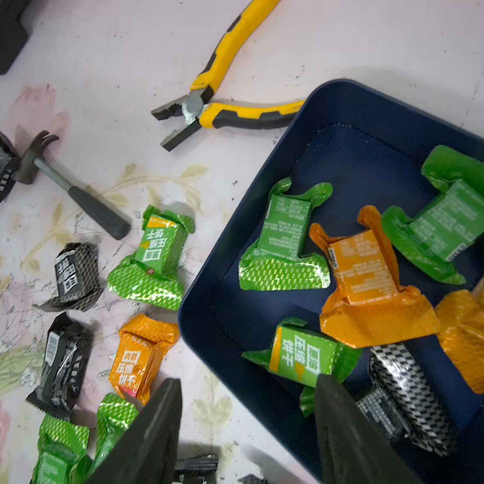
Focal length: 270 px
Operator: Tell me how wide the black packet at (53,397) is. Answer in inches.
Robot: 1.5
